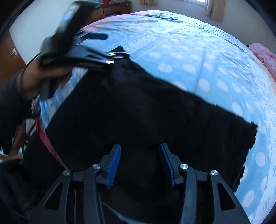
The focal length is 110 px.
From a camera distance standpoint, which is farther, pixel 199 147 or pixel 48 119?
pixel 48 119

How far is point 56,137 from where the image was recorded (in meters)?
0.14

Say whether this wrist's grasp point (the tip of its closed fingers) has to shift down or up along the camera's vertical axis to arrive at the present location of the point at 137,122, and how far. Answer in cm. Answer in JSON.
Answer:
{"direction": "up", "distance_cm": 3.1}

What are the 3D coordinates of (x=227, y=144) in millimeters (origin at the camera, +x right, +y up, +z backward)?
(115, -35, -98)

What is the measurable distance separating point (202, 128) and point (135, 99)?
0.305ft

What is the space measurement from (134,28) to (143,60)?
12.01 inches

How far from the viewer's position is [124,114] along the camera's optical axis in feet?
0.42

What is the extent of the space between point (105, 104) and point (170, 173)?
0.374 feet

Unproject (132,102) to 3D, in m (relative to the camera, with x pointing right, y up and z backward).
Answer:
(-0.008, 0.019, -0.130)

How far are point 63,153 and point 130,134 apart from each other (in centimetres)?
11.4

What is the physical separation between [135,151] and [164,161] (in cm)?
4.0

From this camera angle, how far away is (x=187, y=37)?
0.29 metres

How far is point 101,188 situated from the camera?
0.203 feet

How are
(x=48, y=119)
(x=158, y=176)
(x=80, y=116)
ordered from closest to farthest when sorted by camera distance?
(x=158, y=176)
(x=80, y=116)
(x=48, y=119)

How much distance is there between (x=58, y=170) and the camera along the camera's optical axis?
0.386 ft

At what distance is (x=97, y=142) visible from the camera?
5.04 inches

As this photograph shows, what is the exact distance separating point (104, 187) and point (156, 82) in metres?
0.14

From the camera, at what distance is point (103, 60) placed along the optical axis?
141mm

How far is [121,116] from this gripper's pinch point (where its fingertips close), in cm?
4.5

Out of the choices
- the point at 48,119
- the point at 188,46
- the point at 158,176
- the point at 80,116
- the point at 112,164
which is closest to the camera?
the point at 112,164

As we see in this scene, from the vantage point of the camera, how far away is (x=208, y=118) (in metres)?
0.12

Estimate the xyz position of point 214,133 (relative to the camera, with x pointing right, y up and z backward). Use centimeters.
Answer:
(9.4, -2.0, -10.7)

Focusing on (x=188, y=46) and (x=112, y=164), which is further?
(x=188, y=46)

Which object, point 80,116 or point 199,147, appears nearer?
point 199,147

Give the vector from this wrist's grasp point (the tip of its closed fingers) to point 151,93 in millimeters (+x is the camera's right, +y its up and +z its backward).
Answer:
(16, 68, -8)

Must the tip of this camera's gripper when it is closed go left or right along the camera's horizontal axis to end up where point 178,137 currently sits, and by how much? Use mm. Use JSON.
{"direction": "right", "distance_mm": 45}

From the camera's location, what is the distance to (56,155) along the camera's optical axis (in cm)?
12.7
